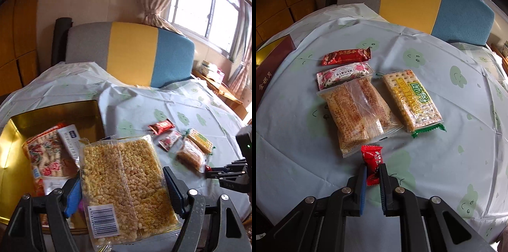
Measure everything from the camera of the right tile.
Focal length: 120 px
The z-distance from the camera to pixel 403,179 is 11.9 cm.
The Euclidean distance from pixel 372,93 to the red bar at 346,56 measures 9.5 cm.
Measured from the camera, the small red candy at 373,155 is 11.4 cm away.
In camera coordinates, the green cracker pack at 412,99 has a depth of 13.8 cm.
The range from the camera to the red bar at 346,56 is 16.3 cm.
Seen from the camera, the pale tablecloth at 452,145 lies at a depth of 14.0 cm.
